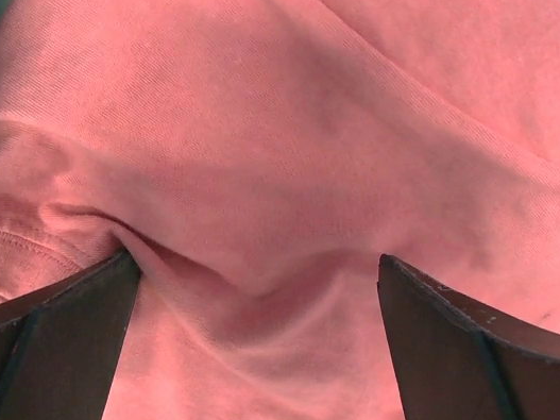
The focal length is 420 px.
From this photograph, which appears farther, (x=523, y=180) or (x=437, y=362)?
(x=523, y=180)

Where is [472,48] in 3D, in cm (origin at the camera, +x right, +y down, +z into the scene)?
(6.3, -5.2, 13.5)

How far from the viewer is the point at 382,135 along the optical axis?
0.142 metres

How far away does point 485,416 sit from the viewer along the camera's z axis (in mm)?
74

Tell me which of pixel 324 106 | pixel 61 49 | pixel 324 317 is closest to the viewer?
pixel 61 49

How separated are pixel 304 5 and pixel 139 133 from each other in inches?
2.47

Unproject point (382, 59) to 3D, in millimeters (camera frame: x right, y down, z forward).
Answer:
(32, -47, 130)

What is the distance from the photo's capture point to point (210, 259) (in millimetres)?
146

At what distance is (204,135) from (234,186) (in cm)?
2.0

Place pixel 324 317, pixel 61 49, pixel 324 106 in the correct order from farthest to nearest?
1. pixel 324 317
2. pixel 324 106
3. pixel 61 49

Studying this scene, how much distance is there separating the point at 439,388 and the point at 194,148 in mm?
95

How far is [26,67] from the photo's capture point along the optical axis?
11.4cm

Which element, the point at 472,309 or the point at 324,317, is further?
the point at 324,317

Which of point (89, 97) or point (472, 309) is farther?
point (89, 97)

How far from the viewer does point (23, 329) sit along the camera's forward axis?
0.270 feet

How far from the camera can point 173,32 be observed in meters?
0.122

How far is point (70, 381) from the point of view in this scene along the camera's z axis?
10.0cm

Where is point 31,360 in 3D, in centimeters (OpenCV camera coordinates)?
(-5.1, 3.1, 8.4)

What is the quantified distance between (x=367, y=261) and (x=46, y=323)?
0.358 ft

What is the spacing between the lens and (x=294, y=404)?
17.5 centimetres

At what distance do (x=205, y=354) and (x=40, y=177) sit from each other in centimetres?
8.8

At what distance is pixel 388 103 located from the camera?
137 mm
